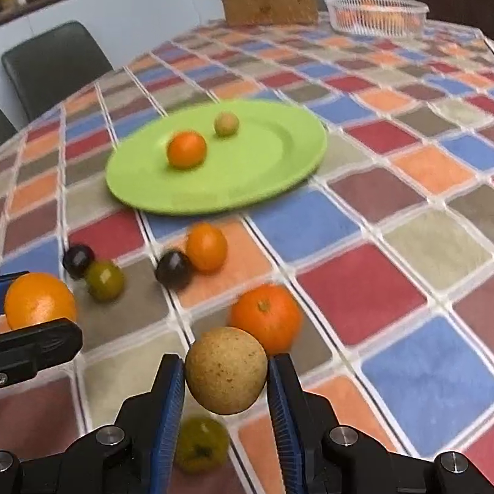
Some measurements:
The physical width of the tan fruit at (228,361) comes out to 2.8cm.
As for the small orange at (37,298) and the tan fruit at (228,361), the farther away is the small orange.
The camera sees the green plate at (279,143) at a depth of 36.2cm.
